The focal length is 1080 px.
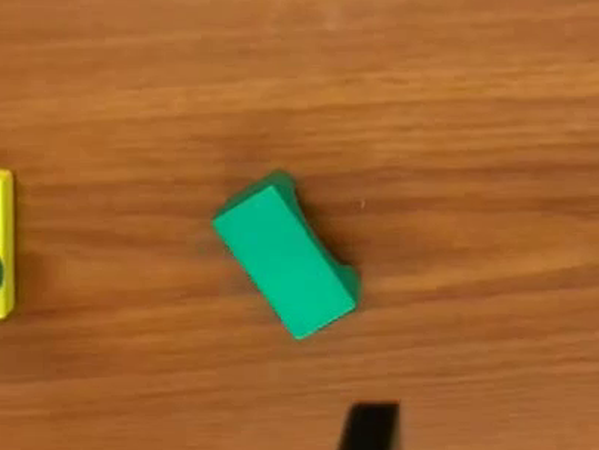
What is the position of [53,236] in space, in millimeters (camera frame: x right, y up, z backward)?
(-98, -6, -477)

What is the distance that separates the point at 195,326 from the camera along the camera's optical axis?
18.88 inches

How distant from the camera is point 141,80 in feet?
1.489

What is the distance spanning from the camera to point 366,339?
0.471 metres

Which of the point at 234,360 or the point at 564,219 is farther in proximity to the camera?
the point at 234,360

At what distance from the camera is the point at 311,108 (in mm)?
447

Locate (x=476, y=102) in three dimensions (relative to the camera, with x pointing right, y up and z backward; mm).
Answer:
(71, 49, -436)

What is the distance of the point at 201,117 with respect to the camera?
1.491ft

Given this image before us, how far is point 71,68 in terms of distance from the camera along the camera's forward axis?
457 mm

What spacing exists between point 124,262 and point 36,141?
0.058 metres

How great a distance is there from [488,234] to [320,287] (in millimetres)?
75

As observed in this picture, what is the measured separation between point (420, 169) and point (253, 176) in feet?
0.223

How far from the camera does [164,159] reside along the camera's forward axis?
46.2 centimetres

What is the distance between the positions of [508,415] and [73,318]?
19.1 centimetres

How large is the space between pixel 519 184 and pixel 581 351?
0.262 ft

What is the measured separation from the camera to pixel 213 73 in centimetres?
44.9

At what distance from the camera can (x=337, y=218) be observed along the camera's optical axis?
1.501ft

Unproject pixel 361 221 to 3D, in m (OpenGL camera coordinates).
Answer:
(0.026, 0.002, -0.456)

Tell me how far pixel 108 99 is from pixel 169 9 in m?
0.044
